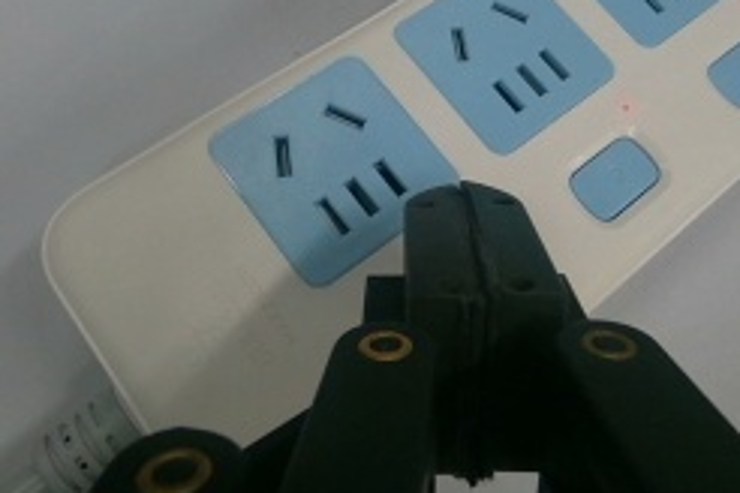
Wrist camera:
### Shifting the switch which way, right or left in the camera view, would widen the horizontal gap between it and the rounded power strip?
Right.

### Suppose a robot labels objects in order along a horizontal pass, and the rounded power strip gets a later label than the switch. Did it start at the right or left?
Right.

